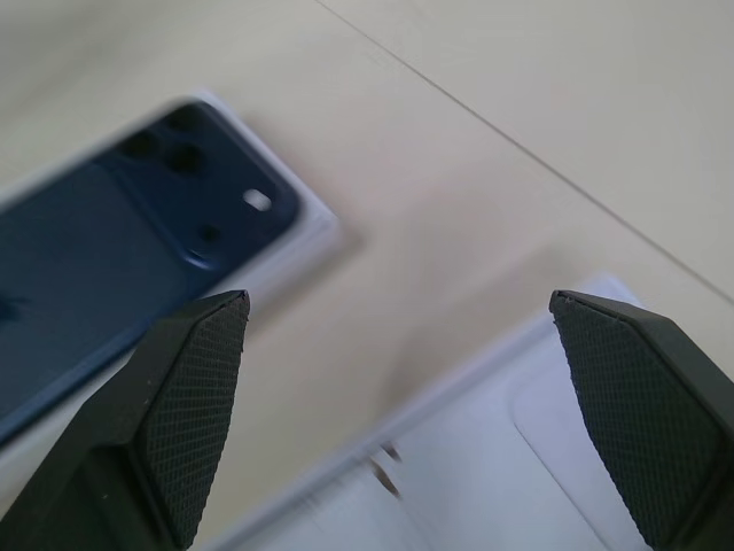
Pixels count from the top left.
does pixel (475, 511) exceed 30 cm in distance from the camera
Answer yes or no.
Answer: No.
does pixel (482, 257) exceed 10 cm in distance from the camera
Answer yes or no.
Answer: Yes.
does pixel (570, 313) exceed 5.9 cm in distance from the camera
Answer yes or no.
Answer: Yes.
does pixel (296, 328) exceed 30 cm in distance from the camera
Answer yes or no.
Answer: No.
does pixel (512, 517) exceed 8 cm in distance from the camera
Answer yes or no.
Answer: Yes.
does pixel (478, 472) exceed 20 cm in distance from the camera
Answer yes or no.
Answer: No.
